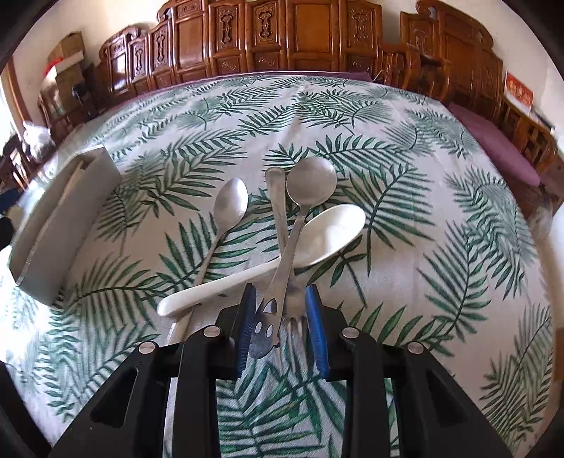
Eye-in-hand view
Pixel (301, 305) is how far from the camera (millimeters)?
128 millimeters

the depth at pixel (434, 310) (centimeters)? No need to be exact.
12 centimeters

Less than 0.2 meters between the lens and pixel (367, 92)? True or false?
False

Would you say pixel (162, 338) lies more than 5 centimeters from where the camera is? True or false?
True

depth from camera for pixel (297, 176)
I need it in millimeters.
175 millimeters

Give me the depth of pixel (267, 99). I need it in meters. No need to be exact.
0.32 meters

